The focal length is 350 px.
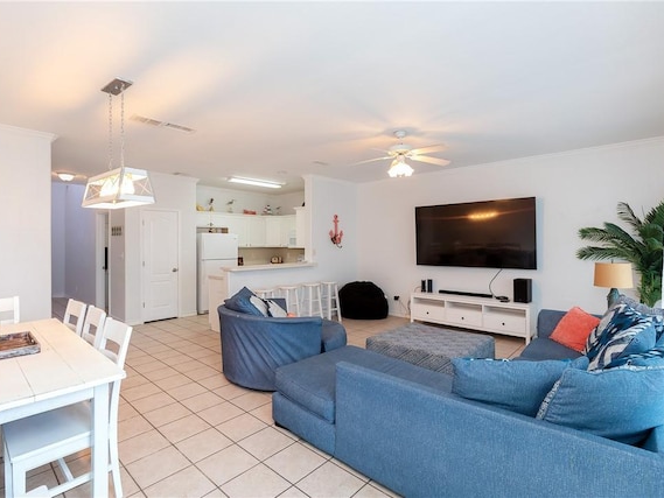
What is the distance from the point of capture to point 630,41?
85.5 inches

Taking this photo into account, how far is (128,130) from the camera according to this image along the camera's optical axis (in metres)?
3.53

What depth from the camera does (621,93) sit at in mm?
2926

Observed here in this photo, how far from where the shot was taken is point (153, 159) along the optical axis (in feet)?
15.8

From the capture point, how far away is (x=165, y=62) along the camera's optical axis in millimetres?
2278

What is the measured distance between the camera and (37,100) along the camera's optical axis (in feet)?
9.22

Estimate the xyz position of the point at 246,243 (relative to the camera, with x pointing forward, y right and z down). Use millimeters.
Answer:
(7603, -1882, -127)

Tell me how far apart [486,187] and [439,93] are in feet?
9.87

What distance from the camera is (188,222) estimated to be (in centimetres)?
627

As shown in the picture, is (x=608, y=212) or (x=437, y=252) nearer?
(x=608, y=212)

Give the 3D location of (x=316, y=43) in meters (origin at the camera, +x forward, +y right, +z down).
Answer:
(2.10, -0.09, -1.24)

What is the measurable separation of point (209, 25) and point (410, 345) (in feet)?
9.40

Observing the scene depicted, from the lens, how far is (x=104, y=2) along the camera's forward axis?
5.60ft

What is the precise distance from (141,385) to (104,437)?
1.81m

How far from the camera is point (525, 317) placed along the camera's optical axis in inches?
188

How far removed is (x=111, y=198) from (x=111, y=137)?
1927 millimetres

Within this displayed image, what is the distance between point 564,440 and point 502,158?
451cm

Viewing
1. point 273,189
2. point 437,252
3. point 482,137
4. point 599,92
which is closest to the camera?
point 599,92

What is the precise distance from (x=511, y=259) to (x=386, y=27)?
4.08 meters

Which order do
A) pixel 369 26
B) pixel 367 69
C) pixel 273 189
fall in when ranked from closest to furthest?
1. pixel 369 26
2. pixel 367 69
3. pixel 273 189

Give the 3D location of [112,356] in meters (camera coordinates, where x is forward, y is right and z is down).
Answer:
(2.03, -1.31, 0.64)

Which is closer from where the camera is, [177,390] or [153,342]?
[177,390]
